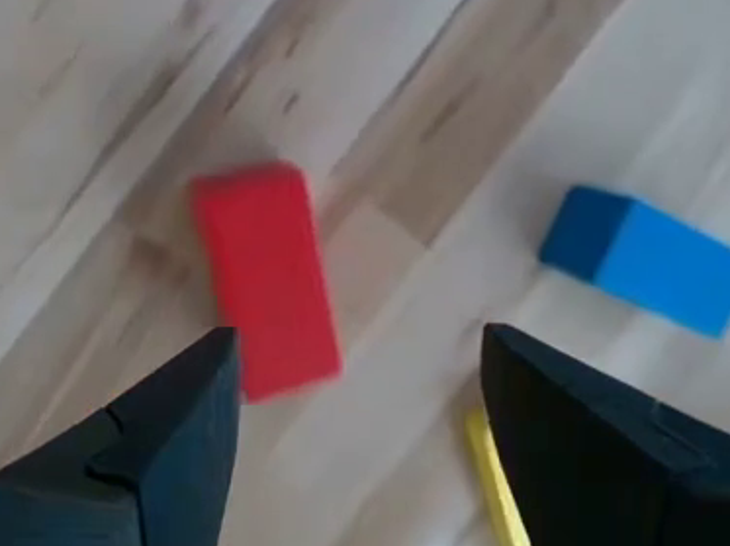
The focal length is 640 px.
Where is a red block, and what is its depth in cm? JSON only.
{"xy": [249, 202], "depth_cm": 16.1}
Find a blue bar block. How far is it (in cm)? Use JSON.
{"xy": [619, 243], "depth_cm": 19.4}
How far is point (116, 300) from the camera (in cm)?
18.5
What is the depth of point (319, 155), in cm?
19.1
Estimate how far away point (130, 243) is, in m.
0.182
